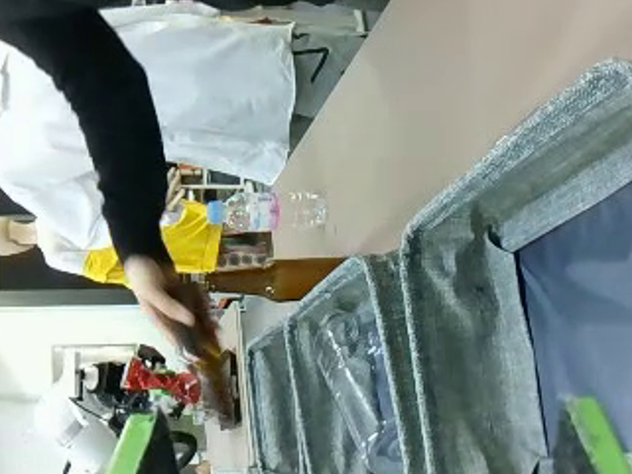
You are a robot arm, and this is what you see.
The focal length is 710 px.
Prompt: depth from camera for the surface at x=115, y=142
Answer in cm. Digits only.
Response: 83

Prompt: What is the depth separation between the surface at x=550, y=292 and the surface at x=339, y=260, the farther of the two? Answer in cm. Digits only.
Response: 42

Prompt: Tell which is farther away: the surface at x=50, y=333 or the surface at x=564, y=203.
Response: surface at x=50, y=333

